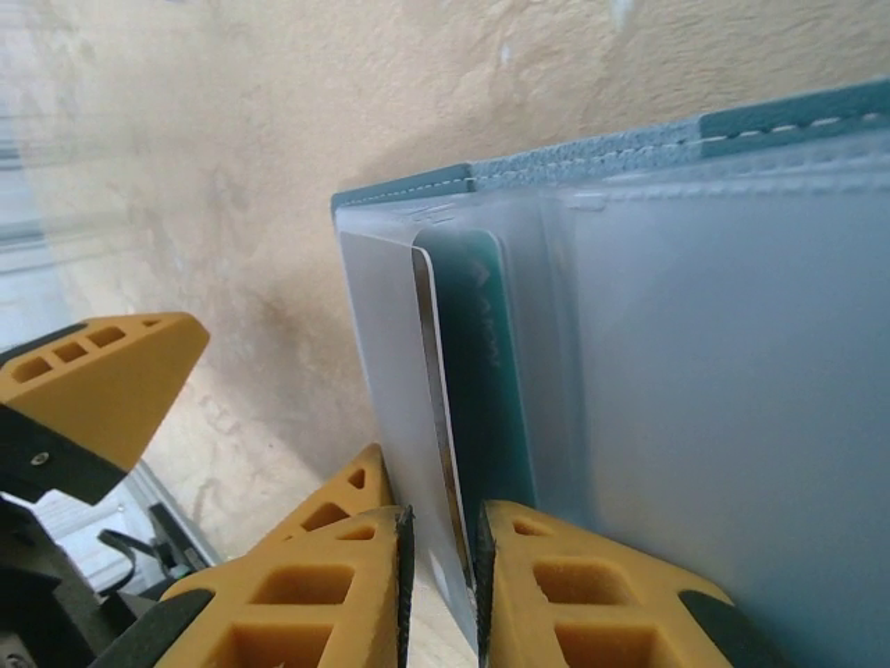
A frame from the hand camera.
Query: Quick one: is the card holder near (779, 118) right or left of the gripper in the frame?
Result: right
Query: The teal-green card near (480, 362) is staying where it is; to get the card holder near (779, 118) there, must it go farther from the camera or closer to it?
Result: farther
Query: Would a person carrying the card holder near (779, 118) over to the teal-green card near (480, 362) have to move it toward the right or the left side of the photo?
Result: left
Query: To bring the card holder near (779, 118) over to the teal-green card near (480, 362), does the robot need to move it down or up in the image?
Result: down
